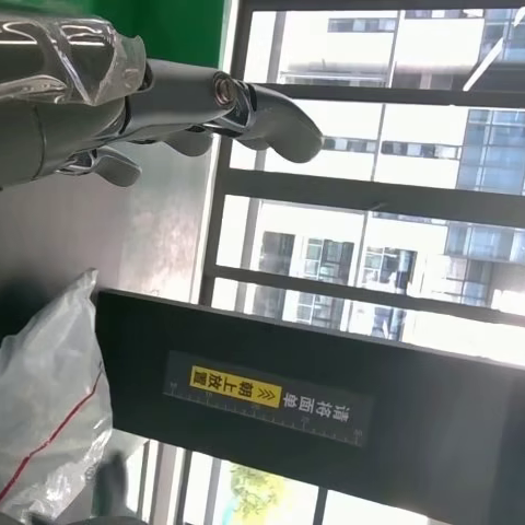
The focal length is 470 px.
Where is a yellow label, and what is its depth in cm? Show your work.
Position in the image: (245, 388)
Edge pixels: (190, 376), (280, 397)
Size in the image = sqrt((280 - 190)^2 + (397 - 376)^2) = 92 px
True size: about 8.1 cm
Distance from the camera = focal length * true size / size in the image = 470 * 8.1 / 92 = 41.4 cm
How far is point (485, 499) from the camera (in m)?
0.354
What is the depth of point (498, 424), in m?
0.352
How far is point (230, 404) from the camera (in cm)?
41.5
